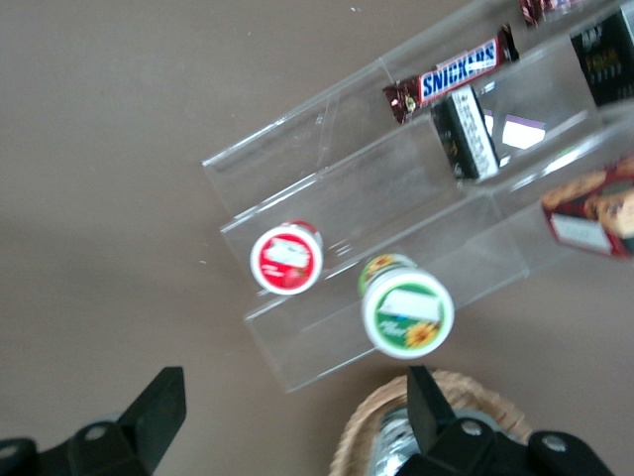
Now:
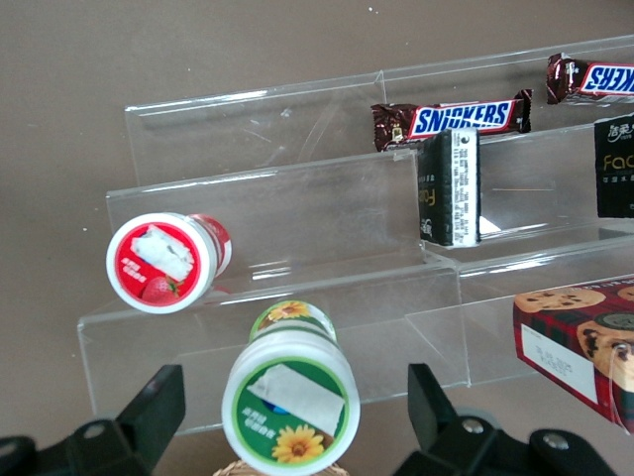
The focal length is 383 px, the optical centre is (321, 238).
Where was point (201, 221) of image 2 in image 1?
[297, 224]
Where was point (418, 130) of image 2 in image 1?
[426, 94]
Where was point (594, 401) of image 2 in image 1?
[609, 251]
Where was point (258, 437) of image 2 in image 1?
[395, 336]
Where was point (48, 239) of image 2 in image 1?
[182, 278]
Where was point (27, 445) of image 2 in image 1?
on the gripper
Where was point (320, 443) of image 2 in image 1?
[433, 329]
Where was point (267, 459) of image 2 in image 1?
[405, 347]
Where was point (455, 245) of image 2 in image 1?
[483, 176]
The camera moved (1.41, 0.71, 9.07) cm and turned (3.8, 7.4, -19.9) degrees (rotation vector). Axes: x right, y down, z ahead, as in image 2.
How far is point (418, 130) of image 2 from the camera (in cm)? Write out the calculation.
Match in image 1: (426, 94)
Lens distortion: small
Without the rotation = (426, 94) rotated by (-3.8, -7.4, 19.9) degrees = (410, 159)
Parallax in y = 159 - 130 = 29 px
Pixels from centre = 159 - 238 = -79 px
Depth = (focal length * move down - pixels from centre * move ahead) / parallax = (383 * 0.71 - (-79) * 9.07) / 29 = (271.93 - (-716.53)) / 29 = 988.46 / 29 = 34.1 cm
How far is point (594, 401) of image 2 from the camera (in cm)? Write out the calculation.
Match in image 1: (609, 251)
Lens distortion: small
Without the rotation = (609, 251) rotated by (-3.8, -7.4, 19.9) degrees = (518, 357)
Parallax in x = 518 - 594 = -76 px
Pixels from centre = 518 - 321 = 197 px
Depth = (focal length * move right - pixels from centre * move ahead) / parallax = (383 * 1.41 - 197 * 9.07) / (-76) = (540.03 - 1786.79) / (-76) = -1246.76 / (-76) = 16.4 cm
